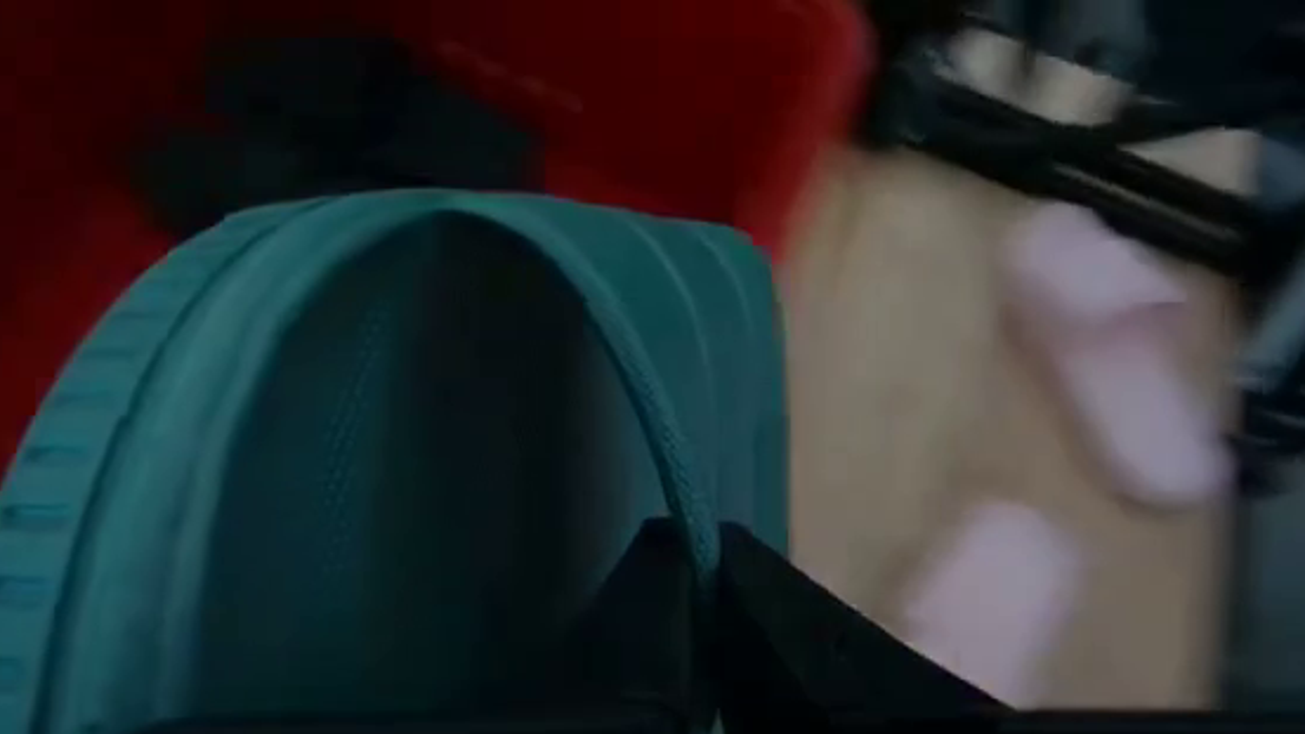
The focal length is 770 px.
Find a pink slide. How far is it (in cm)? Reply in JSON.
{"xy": [1096, 303], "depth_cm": 54.8}
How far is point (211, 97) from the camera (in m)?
0.532
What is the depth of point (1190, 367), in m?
0.613
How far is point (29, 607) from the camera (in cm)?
7.5
